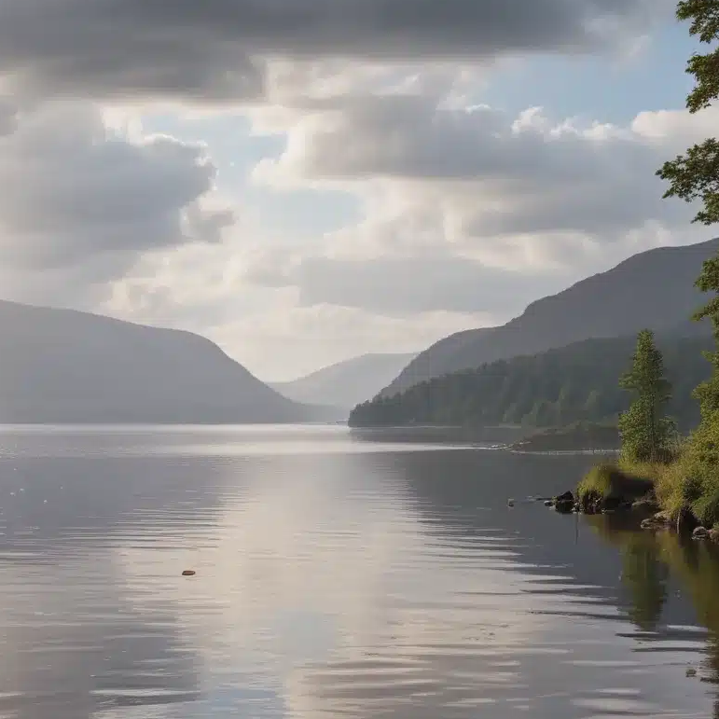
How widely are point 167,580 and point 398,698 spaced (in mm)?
18377

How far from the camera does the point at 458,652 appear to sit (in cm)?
2678

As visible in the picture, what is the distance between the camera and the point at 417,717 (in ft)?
67.2

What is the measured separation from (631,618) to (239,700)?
45.1ft

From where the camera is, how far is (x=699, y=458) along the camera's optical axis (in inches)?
2369

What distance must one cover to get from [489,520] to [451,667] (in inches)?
1641

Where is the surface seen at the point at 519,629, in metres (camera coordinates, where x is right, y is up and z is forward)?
(3.79, -6.38, 29.83)

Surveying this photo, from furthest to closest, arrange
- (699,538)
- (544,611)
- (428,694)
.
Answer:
(699,538)
(544,611)
(428,694)

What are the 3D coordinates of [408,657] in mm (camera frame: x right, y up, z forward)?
(1020, -6163, 26109)

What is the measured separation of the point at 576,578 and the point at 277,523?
25296 mm

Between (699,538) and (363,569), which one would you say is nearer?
(363,569)

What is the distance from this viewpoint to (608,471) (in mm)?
78762

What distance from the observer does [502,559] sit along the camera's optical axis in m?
47.1

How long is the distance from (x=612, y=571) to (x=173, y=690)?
2359cm

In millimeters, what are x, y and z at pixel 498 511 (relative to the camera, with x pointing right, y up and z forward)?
(8031, -8786, 73225)

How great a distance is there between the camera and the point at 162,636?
2849 cm

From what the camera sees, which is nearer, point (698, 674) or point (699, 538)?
point (698, 674)

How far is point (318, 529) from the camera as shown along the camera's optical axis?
198 feet

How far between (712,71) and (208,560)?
30.0m

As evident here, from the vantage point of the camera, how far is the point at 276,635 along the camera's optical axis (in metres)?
28.8

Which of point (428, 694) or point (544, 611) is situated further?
point (544, 611)

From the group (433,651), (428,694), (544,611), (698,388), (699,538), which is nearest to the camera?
(428,694)

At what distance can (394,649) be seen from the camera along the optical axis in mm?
27219
